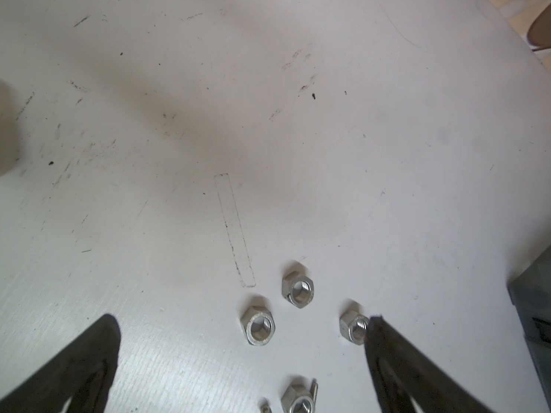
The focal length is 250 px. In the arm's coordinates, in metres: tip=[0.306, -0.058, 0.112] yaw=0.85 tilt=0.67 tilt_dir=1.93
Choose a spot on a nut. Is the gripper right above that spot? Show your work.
Nut: pixel (296, 288)
Going straight down, the gripper lands at: (194, 276)
Gap right in the picture ~ 0.086 m
Gap up in the picture ~ -0.015 m
Picture right, in the arm's axes = (cos(yaw), sin(yaw)) = (cos(0.85), sin(0.85)) = (0.660, 0.751)
Picture up, in the arm's axes = (-sin(yaw), cos(yaw)) = (-0.751, 0.660)
Move = gap right * picture right + gap up * picture up = 0.086 * (0.660, 0.751) + (-0.015) * (-0.751, 0.660) = (0.068, 0.055) m
Target = tip + move = (0.306, -0.058) + (0.068, 0.055) = (0.374, -0.003) m
Distance to move = sqrt(0.068**2 + 0.055**2) = 0.087 m
Lined up (within 0.02 m)? 0.087 >= 0.02, so no
